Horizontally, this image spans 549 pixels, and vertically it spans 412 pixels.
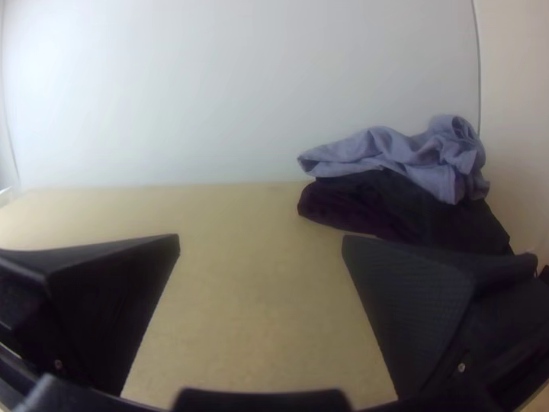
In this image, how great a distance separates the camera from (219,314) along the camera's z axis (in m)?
0.251

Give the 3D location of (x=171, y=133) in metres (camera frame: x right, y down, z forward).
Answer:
(-0.284, -0.196, 0.659)

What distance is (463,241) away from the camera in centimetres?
24.3

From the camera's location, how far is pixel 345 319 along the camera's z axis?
0.771 ft

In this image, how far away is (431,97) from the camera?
1.866 feet

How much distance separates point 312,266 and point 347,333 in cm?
10.7

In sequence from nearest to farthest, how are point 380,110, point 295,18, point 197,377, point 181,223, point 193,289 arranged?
point 197,377
point 193,289
point 181,223
point 295,18
point 380,110

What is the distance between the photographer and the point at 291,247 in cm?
35.2

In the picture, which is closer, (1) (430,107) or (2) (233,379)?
(2) (233,379)

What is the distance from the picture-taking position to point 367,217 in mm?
351

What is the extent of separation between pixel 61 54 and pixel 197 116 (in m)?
0.596

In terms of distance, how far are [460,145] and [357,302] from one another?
0.222 metres

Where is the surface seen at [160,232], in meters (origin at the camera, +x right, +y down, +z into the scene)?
(-0.186, 0.047, 0.403)

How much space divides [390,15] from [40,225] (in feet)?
3.257

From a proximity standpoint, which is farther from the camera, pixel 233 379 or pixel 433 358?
pixel 233 379

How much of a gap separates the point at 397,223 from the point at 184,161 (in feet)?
1.880

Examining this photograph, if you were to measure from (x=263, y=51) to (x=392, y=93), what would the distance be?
0.344 meters

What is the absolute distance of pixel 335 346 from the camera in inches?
8.18

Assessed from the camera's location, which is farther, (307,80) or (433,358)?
(307,80)

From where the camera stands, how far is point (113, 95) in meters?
0.618

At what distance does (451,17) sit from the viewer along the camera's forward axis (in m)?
0.458

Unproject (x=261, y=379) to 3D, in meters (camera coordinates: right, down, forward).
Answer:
(-0.009, 0.145, 0.183)

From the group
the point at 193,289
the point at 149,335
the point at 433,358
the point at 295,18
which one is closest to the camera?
the point at 433,358
